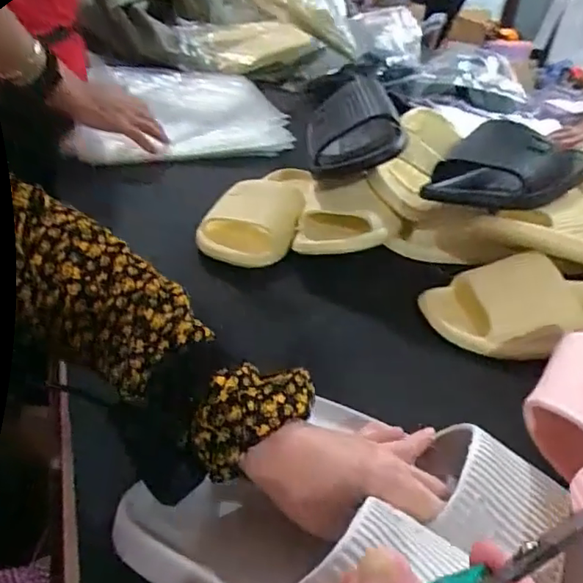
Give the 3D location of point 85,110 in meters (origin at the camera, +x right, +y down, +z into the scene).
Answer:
(-0.288, -0.253, 0.823)

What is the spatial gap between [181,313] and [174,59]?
1053mm

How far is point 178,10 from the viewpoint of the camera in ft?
4.669

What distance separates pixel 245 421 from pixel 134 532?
92 millimetres

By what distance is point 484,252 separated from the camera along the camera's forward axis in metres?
0.670

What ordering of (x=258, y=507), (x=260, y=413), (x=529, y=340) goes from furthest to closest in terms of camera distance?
(x=529, y=340), (x=258, y=507), (x=260, y=413)

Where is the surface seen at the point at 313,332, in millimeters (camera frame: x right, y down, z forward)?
(22, 41, 597)

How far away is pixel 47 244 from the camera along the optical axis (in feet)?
1.183

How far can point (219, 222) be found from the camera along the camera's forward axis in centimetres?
67.6

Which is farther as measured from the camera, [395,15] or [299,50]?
[395,15]

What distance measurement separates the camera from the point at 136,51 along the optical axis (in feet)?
4.172

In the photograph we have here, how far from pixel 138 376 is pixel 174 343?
0.030 m

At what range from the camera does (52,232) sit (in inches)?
14.42

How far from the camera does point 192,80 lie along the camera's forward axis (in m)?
1.163

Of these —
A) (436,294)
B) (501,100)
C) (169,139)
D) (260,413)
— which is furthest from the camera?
(501,100)

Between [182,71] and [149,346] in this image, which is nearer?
[149,346]

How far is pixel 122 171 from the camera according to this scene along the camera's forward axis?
0.869m

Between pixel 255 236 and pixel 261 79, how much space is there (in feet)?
2.313

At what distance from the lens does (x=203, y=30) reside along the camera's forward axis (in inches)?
52.67

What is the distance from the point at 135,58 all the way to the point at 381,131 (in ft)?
2.787

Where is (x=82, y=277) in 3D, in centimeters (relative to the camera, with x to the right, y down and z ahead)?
(-12.7, -0.8, 35.8)

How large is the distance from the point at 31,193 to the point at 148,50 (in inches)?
39.48
